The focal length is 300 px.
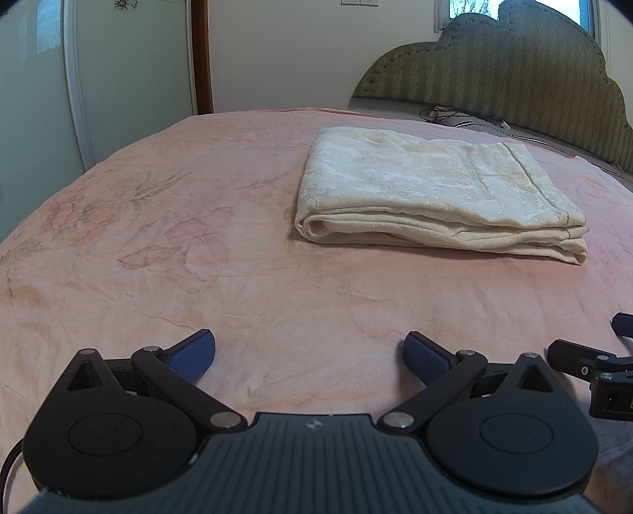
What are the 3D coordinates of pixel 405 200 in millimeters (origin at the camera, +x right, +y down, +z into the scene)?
(56, -39, 169)

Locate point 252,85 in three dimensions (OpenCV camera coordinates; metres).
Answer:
(-0.300, -0.889, 1.251)

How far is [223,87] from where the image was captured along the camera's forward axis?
1262 mm

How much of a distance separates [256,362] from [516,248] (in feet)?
0.626

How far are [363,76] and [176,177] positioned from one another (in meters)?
1.228

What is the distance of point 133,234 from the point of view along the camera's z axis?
20.1 centimetres

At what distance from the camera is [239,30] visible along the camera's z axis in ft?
3.493

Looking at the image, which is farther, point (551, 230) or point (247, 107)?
point (247, 107)

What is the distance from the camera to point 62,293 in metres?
0.149

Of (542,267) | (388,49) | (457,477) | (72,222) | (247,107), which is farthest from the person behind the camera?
(247,107)

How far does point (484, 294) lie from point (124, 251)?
241 millimetres

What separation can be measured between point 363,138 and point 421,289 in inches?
8.03

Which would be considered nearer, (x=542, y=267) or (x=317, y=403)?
(x=317, y=403)

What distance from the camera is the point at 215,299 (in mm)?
147

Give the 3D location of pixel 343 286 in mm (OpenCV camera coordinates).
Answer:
(16, 11, 155)

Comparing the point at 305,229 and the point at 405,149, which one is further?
the point at 405,149

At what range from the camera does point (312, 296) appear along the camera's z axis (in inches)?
5.84

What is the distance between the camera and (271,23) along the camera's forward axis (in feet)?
3.416

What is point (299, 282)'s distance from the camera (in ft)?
0.512

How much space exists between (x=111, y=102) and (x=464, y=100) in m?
1.472

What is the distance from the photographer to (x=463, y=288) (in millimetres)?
154

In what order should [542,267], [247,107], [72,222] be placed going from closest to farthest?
[542,267] < [72,222] < [247,107]

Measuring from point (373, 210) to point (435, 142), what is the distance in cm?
19.6
